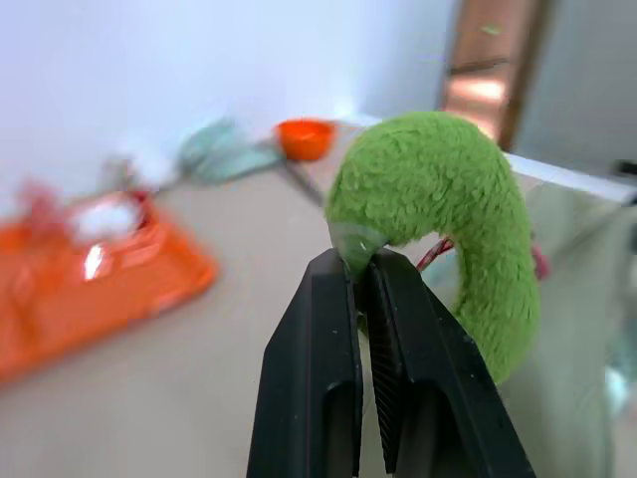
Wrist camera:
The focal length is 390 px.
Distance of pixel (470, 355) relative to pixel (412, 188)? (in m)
0.035
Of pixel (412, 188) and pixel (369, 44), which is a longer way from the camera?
pixel (369, 44)
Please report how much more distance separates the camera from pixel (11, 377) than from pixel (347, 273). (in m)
0.220
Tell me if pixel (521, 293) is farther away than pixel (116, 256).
No
